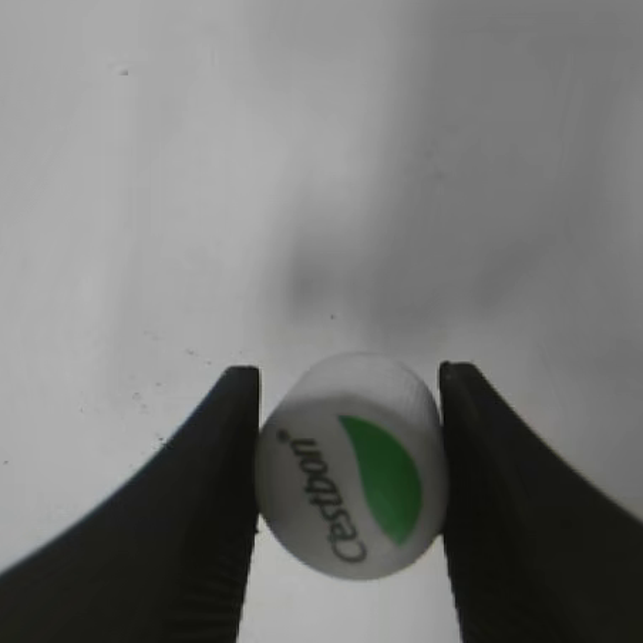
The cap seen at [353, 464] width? about 2.9 centimeters
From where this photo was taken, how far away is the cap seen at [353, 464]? about 9.9 centimeters
